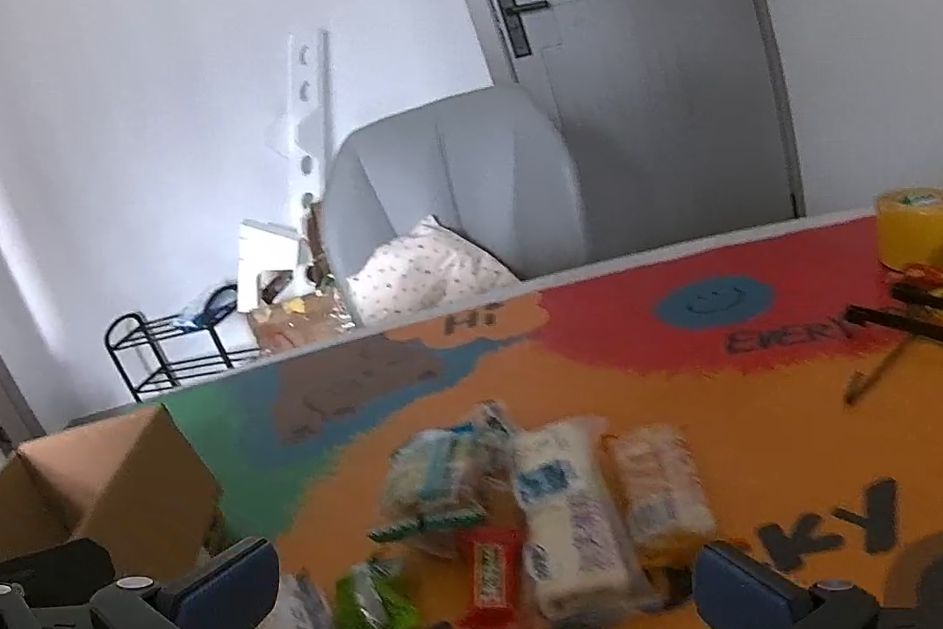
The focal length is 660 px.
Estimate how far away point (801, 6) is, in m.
1.339
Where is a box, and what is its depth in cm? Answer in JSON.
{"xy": [129, 488], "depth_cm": 32.3}
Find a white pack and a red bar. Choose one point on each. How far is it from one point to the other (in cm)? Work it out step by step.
White pack: at (572, 528), depth ≈ 28.5 cm
Red bar: at (495, 576), depth ≈ 28.8 cm
Gap across the image ≈ 4.1 cm
Depth gap = 28.8 - 28.5 = 0.3 cm
Straight-line distance = √(gap across the image² + depth gap²) = √(4.1² + 0.3²) = 4.1 cm
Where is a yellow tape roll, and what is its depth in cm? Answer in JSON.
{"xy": [919, 225], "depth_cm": 40.1}
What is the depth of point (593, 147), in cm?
189.9
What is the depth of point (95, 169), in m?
2.046
